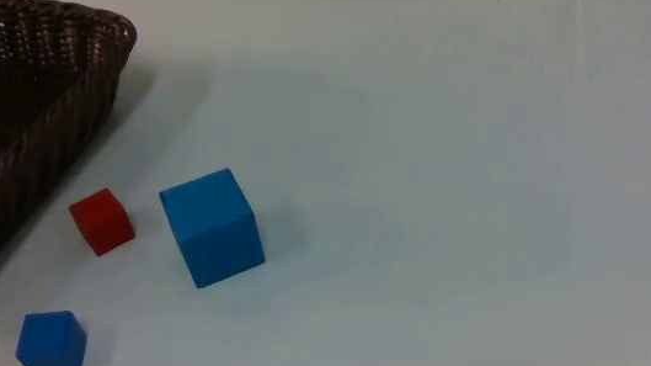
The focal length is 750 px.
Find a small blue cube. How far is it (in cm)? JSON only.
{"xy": [208, 211], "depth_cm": 47.3}
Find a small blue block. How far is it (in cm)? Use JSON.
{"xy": [52, 340], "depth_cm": 44.2}
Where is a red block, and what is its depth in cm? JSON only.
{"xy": [101, 219], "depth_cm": 50.5}
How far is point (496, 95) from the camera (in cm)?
61.0
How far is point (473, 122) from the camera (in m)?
0.59
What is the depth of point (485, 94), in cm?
61.2
